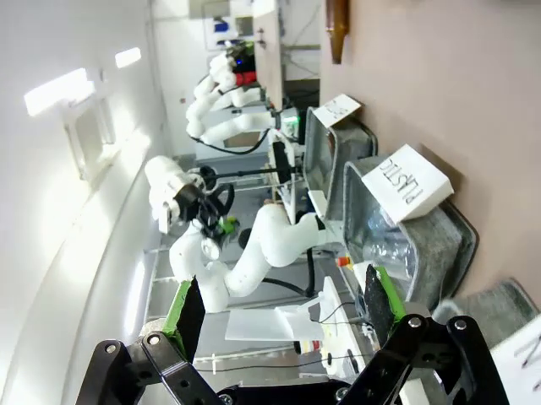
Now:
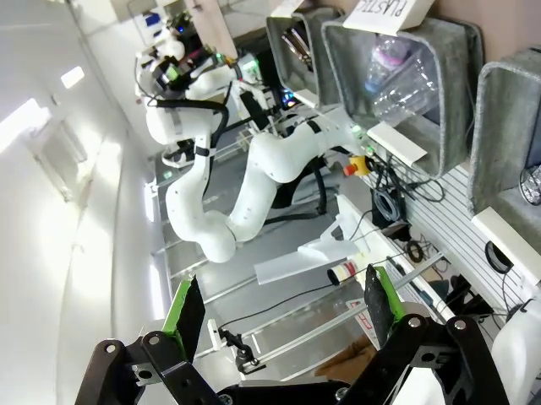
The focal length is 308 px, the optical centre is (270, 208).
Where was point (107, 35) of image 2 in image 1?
[174, 26]
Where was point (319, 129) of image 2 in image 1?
[323, 227]
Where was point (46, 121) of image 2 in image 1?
[88, 94]
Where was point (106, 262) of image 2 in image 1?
[99, 247]
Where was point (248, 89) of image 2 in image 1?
[282, 139]
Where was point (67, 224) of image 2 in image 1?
[74, 201]
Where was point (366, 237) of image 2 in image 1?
[337, 325]
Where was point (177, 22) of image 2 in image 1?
[237, 54]
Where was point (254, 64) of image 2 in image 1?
[295, 120]
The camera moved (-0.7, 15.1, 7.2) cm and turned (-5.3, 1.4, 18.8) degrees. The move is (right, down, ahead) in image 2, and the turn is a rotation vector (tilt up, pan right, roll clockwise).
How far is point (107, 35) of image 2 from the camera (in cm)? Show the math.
In image 1: (174, 26)
Lens distortion: too large to triangulate
Depth ~ 454.8 cm
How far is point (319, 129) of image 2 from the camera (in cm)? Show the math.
In image 1: (323, 227)
Lens distortion: small
Without the rotation = (323, 227) rotated by (5.3, -1.4, -18.8) degrees = (314, 182)
Parallax in y = 182 - 129 = 53 px
Pixels from centre = 182 - 208 = -26 px
Depth = (focal length * move down - pixels from centre * move ahead) / parallax = (308 * 15.1 - (-26) * 7.2) / 53 = (4650.8 - (-187.2)) / 53 = 4838 / 53 = 91.3 cm
